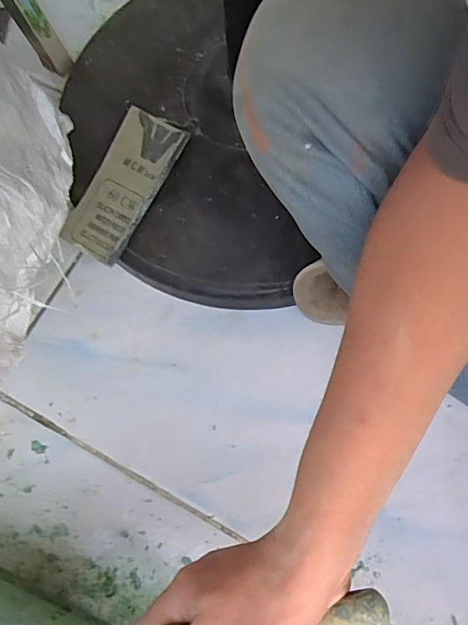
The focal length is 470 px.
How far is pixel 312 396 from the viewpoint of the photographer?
40.8 centimetres

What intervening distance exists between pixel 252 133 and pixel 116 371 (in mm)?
243

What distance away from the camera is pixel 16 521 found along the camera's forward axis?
0.40 metres

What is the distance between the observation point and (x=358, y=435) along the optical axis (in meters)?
0.23

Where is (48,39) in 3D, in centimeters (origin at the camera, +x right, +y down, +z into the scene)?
(-19.3, -28.3, 51.6)

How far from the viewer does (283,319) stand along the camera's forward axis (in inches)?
17.08

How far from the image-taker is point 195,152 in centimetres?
43.4

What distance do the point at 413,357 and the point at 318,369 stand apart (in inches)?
7.55

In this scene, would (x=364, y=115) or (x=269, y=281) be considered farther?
(x=269, y=281)

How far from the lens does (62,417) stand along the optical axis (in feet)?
1.40

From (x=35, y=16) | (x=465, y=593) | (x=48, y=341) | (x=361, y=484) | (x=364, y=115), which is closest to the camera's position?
(x=361, y=484)

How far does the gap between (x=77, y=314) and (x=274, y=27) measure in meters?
0.30

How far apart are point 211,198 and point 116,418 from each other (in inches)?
8.32

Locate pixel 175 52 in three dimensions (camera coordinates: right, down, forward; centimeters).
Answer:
(-5.6, -25.4, 47.8)

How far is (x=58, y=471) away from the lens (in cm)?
41.3

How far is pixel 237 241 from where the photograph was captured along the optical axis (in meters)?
0.42

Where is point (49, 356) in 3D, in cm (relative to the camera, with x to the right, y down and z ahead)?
(-17.0, 4.1, 44.5)

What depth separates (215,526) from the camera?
1.259ft

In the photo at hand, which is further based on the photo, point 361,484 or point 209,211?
point 209,211

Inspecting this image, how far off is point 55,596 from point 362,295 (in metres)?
0.35

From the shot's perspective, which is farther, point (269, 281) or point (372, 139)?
point (269, 281)

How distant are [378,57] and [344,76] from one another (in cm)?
2.0

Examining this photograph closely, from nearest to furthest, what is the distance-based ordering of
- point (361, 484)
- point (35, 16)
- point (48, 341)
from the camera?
point (361, 484) → point (48, 341) → point (35, 16)
